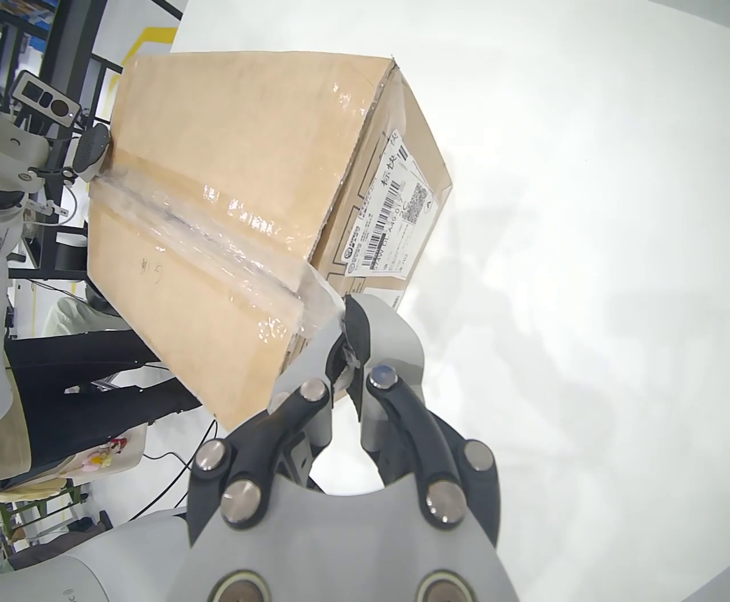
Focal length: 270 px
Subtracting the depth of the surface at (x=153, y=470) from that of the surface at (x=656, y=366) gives -148.6 cm.
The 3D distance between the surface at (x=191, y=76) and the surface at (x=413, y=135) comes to 17.3 cm.
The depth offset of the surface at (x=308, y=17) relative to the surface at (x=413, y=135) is 16.8 cm.
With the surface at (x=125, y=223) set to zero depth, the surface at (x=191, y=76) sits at -5.3 cm.
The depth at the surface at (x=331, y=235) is 14.6 cm.
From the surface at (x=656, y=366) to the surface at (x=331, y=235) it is 27.1 cm.
